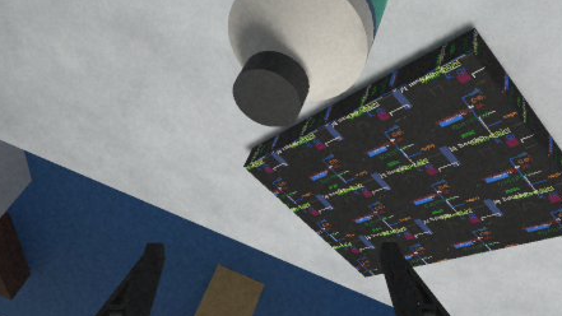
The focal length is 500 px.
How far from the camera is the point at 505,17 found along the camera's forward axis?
298 mm

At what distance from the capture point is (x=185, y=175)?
50.8 centimetres

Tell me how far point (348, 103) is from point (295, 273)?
1880mm

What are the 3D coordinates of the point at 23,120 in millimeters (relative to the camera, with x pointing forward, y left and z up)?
(529, 271, 39)

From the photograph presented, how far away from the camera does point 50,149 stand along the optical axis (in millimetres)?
553

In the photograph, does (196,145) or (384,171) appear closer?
(384,171)

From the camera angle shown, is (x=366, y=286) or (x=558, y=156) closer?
(x=558, y=156)

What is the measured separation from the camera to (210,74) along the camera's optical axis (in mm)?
401

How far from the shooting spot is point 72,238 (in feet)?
8.632

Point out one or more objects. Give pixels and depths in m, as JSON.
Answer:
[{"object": "box", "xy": [427, 165], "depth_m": 0.362}, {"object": "bottle", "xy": [306, 29], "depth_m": 0.212}]

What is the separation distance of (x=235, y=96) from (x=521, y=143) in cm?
20.5

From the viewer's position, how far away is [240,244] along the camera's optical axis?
6.996 ft

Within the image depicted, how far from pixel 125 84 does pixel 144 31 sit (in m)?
0.067

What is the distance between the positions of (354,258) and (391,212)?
8.3 cm

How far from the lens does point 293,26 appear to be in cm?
21.1

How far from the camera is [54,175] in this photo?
221.2cm

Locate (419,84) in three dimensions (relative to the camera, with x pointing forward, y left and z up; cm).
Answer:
(31.7, -8.6, 4.5)
